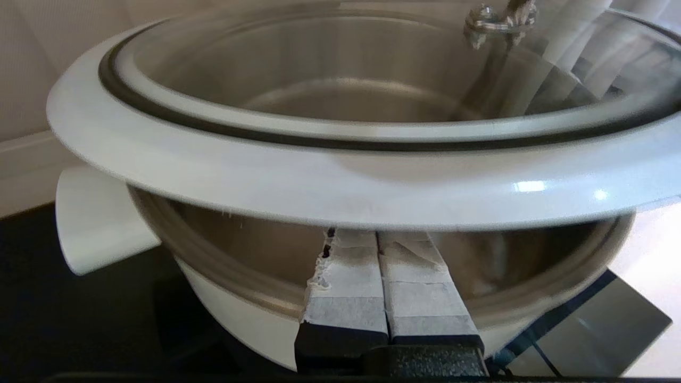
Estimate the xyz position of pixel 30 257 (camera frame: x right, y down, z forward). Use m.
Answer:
(-0.251, 0.049, 0.277)

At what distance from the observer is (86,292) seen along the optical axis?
25.6 centimetres

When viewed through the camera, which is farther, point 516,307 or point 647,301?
point 647,301

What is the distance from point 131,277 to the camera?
266 millimetres

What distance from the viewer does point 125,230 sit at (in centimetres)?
18.8

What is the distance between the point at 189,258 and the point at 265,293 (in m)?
0.039

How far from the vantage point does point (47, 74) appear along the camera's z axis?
30.8cm

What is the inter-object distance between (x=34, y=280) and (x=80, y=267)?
0.419 feet

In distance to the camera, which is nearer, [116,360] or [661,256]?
[116,360]

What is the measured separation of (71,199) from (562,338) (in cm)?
33.3

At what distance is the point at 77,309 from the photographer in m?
0.247

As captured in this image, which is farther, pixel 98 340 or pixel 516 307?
pixel 98 340

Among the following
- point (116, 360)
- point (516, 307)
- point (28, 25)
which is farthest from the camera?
point (28, 25)

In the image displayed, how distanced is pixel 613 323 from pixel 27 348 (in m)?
0.415

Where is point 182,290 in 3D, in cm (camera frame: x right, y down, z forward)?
(-12.0, 7.1, 26.0)

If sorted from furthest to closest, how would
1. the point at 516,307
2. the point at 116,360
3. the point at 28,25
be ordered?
1. the point at 28,25
2. the point at 116,360
3. the point at 516,307

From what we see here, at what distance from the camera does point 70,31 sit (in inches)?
11.76

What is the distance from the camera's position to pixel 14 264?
0.895 ft

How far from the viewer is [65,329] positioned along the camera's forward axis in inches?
9.36

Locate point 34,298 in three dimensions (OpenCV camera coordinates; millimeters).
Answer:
(-226, 75, 253)

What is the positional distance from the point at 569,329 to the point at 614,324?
0.037m

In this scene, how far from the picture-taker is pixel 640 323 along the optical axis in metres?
0.258

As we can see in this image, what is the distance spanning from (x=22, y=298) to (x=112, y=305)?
6.8 cm
